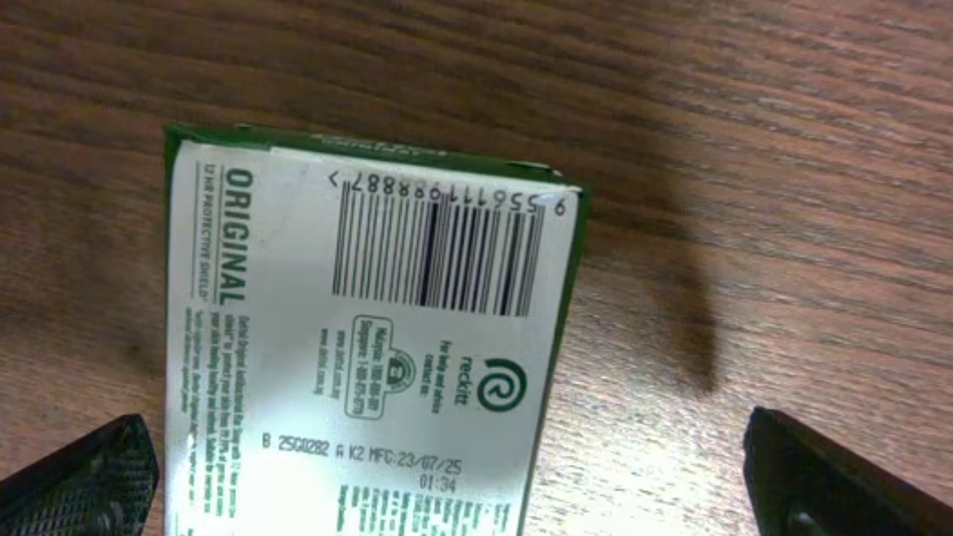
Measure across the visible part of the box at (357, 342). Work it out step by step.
Actual size ≈ 5.2 cm
Edge pixels: (170, 342), (557, 344)
Apparent size = sqrt((557 - 170)^2 + (344 - 342)^2) = 387 px
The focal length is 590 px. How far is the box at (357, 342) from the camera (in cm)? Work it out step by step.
Distance = focal length * actual size / apparent size = 590 * 5.2 / 387 = 7.9 cm
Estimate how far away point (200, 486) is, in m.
0.08
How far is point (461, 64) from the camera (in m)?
0.10
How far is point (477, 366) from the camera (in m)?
0.08
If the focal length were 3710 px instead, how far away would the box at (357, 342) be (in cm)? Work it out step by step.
Distance = focal length * actual size / apparent size = 3710 * 5.2 / 387 = 49.9 cm
